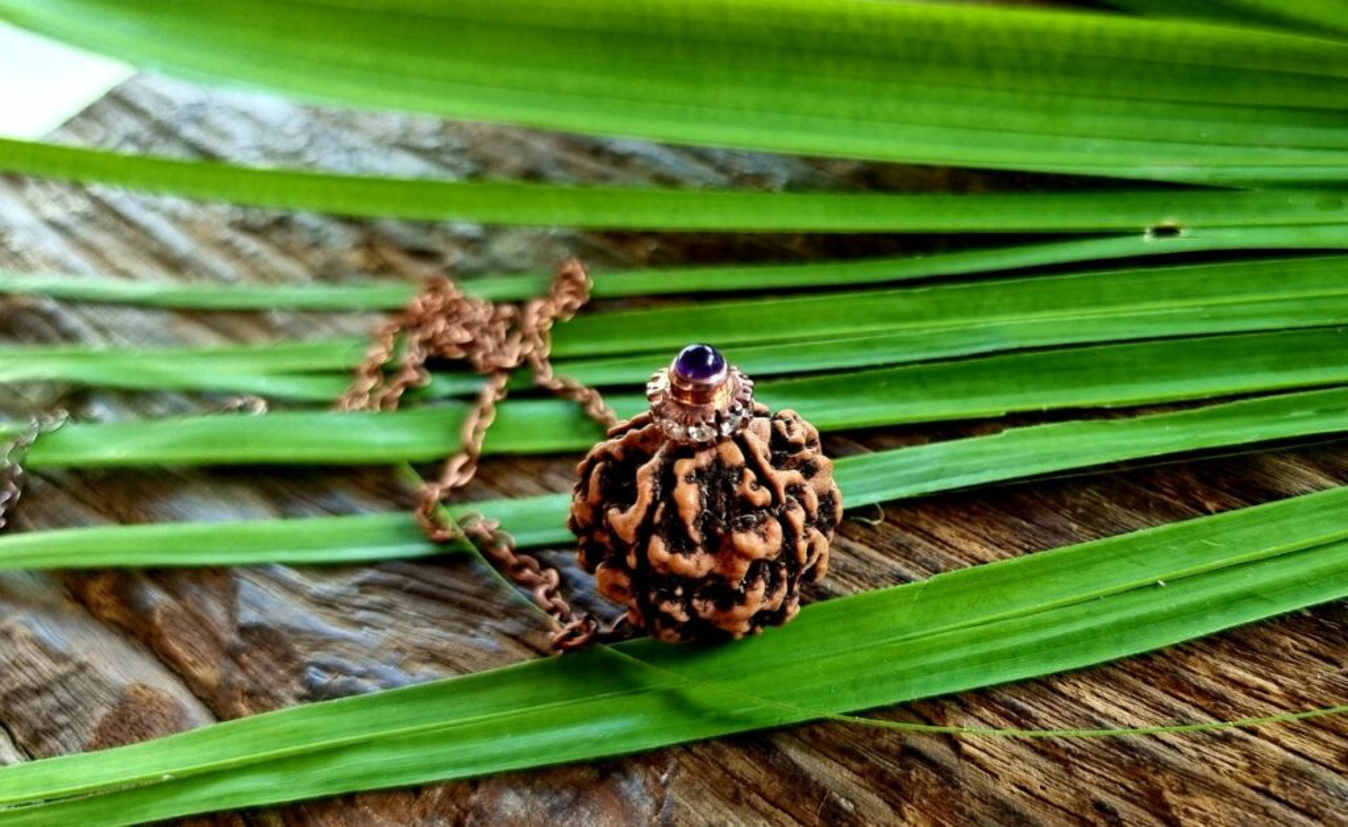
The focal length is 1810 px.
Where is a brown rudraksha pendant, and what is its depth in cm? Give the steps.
Location: (707, 506)
Edge pixels: (695, 639), (715, 349)
Apparent span = sqrt((715 - 695)^2 + (639 - 349)^2) = 291 px
Real span: about 3.0 cm
Distance = focal length * real span / apparent span = 1810 * 3.0 / 291 = 18.7 cm
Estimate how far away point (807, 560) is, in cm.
19.1
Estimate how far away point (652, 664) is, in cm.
19.6
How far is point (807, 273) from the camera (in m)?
0.233
